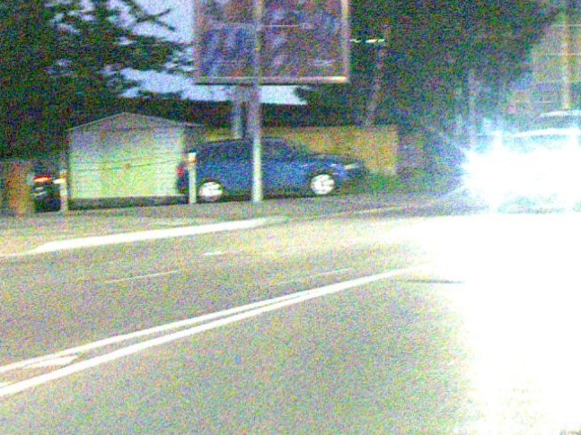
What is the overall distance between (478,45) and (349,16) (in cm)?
539

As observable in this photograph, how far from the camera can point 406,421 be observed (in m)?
15.2

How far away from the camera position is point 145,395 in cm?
1635

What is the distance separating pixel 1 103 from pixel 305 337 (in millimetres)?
52330

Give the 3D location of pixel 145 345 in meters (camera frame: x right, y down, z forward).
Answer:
(-0.93, 0.82, 19.81)

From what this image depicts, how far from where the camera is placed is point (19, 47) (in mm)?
74152

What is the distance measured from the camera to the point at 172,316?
2290 centimetres

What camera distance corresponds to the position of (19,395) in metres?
16.3

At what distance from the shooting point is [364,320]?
2234 centimetres

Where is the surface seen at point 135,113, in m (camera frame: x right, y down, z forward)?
(-3.73, -2.49, 73.97)

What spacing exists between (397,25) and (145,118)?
7.93 metres

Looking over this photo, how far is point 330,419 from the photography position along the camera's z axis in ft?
49.9

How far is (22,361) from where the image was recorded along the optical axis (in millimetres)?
18631

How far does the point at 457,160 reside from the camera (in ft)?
250

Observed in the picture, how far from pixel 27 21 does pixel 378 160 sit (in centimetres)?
886

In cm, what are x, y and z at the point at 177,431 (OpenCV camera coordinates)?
(-53, 101, 1452)
